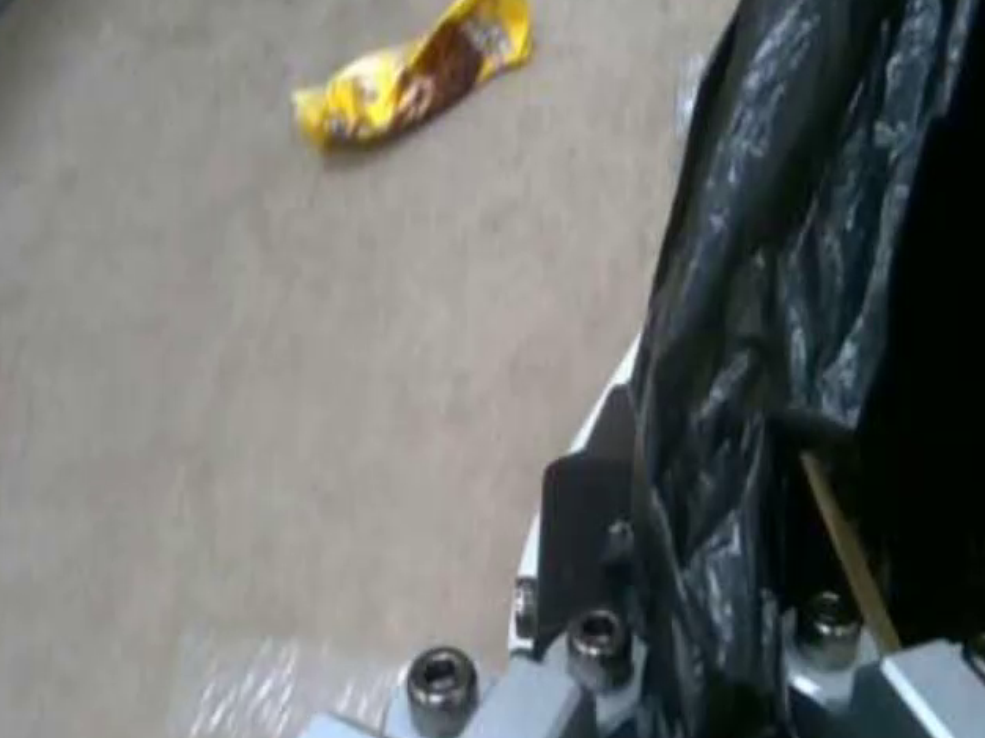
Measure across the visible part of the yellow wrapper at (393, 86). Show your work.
Actual size: about 18.1 cm
Edges: (312, 139), (526, 0)
Apparent size = sqrt((526 - 312)^2 + (139 - 0)^2) = 255 px
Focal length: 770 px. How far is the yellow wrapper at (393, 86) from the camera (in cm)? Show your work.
Distance from the camera = focal length * actual size / apparent size = 770 * 18.1 / 255 = 54.7 cm
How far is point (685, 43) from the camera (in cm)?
58.7
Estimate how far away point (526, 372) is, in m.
0.49
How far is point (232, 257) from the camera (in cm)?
56.1
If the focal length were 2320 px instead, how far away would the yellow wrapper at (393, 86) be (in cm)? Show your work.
Distance from the camera = focal length * actual size / apparent size = 2320 * 18.1 / 255 = 164.7 cm
